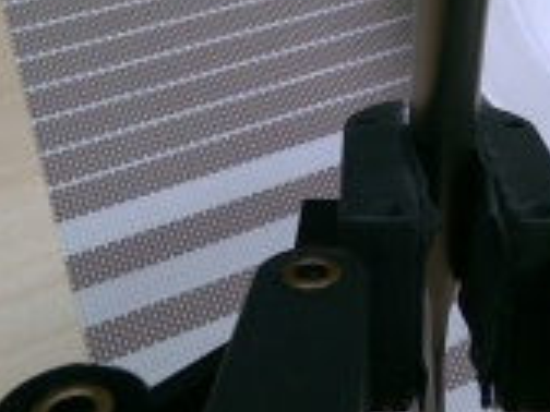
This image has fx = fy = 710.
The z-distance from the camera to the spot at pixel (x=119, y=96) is 0.245 m.
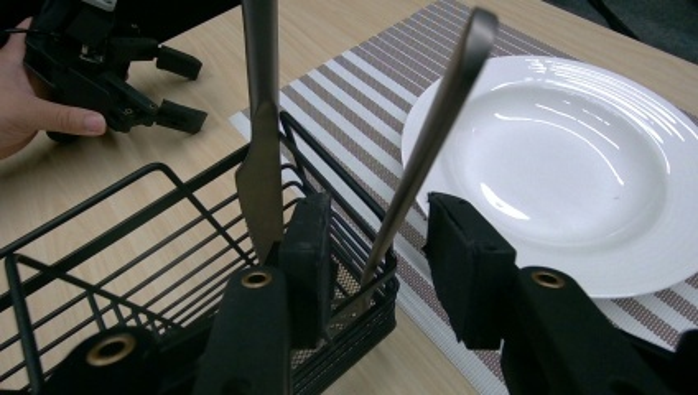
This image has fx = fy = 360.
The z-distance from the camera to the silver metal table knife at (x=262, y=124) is 0.141 m.
